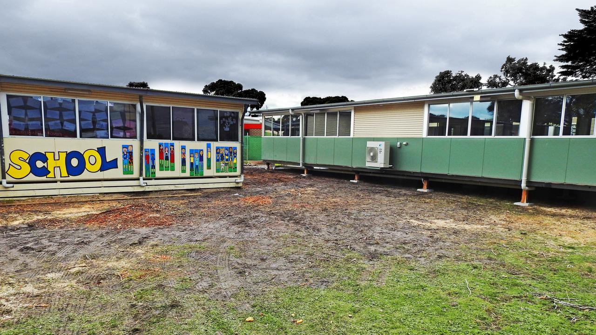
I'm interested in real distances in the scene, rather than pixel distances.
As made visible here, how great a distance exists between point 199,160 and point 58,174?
3527 millimetres

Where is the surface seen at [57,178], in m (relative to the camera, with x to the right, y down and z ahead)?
(-6.02, 0.27, 8.49)

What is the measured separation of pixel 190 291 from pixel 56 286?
1.38 metres

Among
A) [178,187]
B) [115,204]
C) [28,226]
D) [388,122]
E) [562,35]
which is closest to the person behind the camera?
[28,226]

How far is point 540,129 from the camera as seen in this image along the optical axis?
8625 millimetres

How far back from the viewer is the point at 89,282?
3535 mm

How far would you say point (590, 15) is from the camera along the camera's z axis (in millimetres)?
30031

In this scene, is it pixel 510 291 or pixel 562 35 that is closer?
pixel 510 291

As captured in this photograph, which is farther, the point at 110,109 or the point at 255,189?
the point at 255,189

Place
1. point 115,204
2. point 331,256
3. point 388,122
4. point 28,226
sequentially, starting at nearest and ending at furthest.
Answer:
1. point 331,256
2. point 28,226
3. point 115,204
4. point 388,122

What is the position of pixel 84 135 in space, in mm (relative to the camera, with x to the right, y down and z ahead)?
(-5490, -832, 8727)

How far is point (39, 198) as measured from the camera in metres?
8.28

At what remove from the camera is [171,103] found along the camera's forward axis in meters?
9.69

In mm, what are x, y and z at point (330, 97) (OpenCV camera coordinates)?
(5765, -12306, 59594)

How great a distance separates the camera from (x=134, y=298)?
3197 millimetres

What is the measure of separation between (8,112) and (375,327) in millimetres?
9410

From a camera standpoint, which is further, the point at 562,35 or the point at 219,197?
the point at 562,35

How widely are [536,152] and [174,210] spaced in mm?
8962

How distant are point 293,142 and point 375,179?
14.3ft

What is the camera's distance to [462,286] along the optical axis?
355cm

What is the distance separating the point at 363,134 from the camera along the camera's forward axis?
1334cm

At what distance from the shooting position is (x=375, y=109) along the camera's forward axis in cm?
1305

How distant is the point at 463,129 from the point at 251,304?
369 inches
